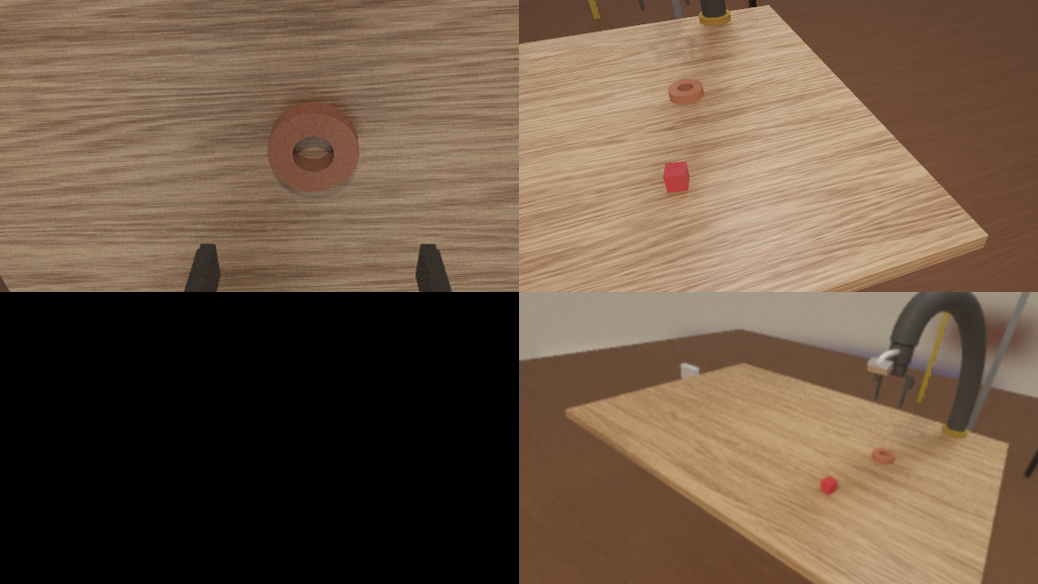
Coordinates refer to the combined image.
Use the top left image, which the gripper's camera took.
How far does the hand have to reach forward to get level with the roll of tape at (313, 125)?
0.191 m ahead.
